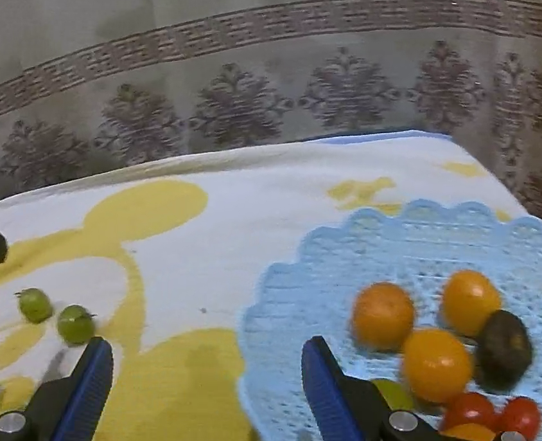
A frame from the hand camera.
Prompt: Please identify which of the spot at (388, 256) and the spot at (91, 85) is nearest the camera.
Response: the spot at (388, 256)

Prompt: How far from the spot at (91, 85) is the spot at (85, 204), in centimetres?
Response: 18.2 centimetres

Prompt: Which would the camera see as farther away: the spot at (85, 204) or the spot at (223, 216)?
Response: the spot at (85, 204)

Prompt: Estimate the camera's range to the spot at (441, 209). Give it in centimetres.
Response: 25.3 centimetres

Prompt: What is the depth value of the spot at (159, 94), in centimetres?
Response: 53.0 centimetres

Prompt: How far apart, point to point, are the spot at (223, 216) and the spot at (159, 94), in centimetres?
Response: 25.2 centimetres

Prompt: For the log: distance between the spot at (441, 209) and the spot at (341, 62), in centimetres?
Response: 33.5 centimetres

